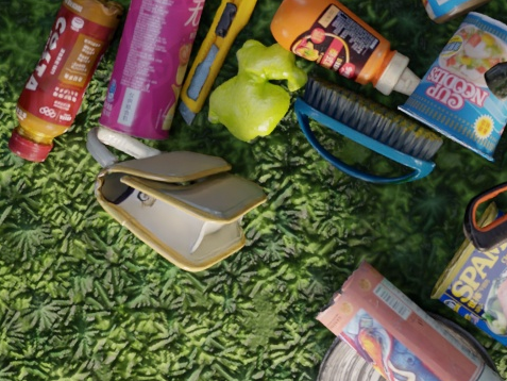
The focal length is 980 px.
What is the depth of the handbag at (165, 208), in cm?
88.9
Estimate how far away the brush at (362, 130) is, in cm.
90.6
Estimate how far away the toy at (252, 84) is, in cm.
93.9
